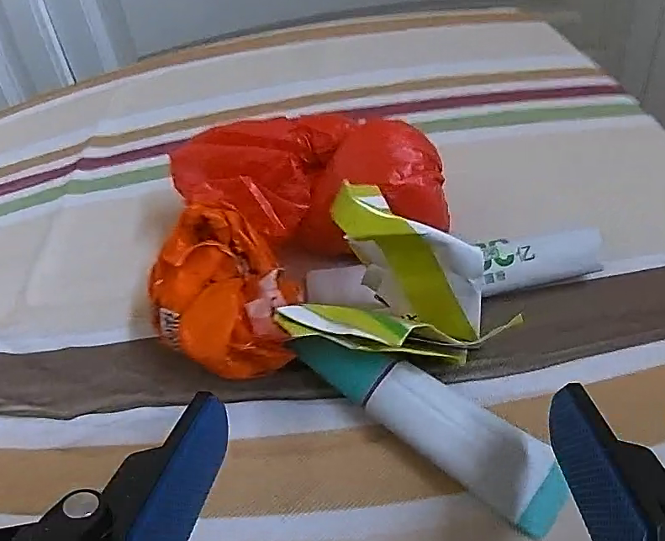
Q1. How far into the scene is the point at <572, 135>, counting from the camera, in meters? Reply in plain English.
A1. Seen from the camera, the point at <572, 135> lies at a depth of 0.207m.

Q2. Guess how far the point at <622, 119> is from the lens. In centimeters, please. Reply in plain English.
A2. Relative to the camera, the point at <622, 119> sits at a depth of 21.1cm.

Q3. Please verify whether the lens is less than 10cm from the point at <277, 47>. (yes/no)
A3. no

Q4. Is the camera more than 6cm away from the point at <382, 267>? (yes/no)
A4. yes

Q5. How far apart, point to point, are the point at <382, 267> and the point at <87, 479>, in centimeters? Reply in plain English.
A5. The segment joining the point at <382, 267> and the point at <87, 479> has a length of 10.8cm.

